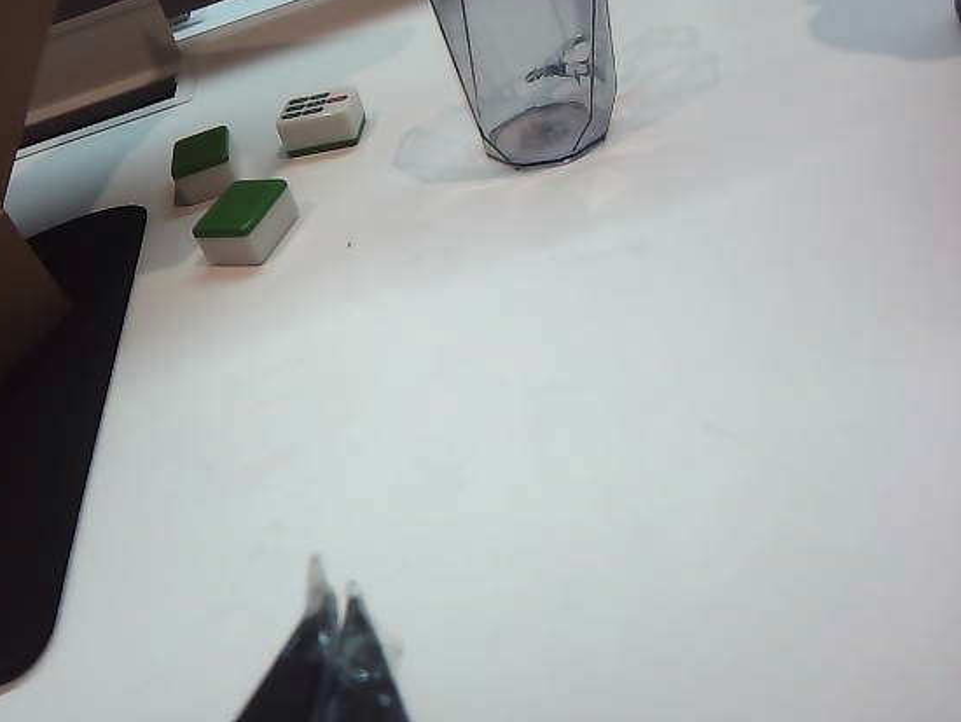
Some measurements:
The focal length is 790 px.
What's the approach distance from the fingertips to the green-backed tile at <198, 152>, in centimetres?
about 36.3 cm

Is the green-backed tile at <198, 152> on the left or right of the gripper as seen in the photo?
left

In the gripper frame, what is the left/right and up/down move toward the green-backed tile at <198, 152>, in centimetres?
12.0 cm left, 8.3 cm down

